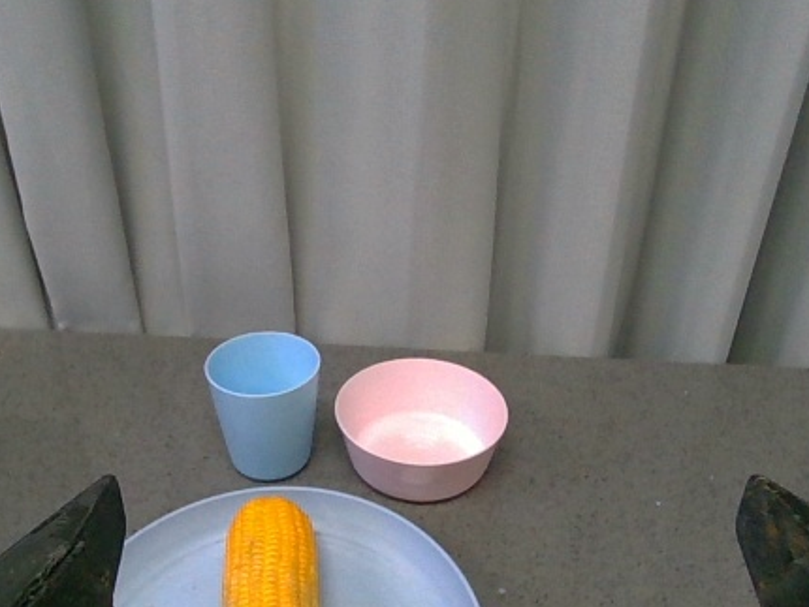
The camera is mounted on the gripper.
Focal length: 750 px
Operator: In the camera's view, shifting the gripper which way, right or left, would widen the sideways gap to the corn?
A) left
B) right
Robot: B) right
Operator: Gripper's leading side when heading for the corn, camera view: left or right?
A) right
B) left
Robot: B) left
